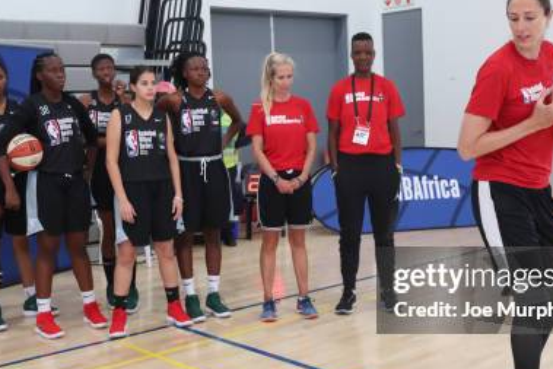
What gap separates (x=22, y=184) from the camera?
16.1 ft

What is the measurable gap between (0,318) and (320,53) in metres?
7.19

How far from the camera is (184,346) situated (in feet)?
14.6

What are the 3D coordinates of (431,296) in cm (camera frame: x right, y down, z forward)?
(112, 81, 541)

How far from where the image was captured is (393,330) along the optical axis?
179 inches

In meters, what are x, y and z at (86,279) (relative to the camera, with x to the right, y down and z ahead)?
(-1.24, 0.62, 4.95)

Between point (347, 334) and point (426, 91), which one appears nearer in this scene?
point (347, 334)

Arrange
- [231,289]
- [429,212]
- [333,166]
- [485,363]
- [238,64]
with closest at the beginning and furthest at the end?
[485,363] < [333,166] < [231,289] < [429,212] < [238,64]

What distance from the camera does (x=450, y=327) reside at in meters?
4.57

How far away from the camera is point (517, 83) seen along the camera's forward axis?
2.60 meters

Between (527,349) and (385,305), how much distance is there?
91.4 inches

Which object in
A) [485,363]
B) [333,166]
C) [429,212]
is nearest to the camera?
[485,363]

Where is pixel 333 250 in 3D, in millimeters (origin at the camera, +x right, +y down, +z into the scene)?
(560, 645, 7373)

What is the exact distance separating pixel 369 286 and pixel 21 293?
2768mm

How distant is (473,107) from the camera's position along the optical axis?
2.61 m

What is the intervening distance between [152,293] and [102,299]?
373 millimetres

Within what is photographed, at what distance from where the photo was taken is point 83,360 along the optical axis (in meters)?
4.25

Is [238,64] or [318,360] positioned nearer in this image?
[318,360]

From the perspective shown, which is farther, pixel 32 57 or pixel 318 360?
pixel 32 57

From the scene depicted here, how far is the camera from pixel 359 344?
4.31 metres

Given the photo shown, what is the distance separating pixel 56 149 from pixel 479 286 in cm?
320

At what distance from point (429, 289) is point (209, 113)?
2182 mm

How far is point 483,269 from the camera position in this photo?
601 centimetres
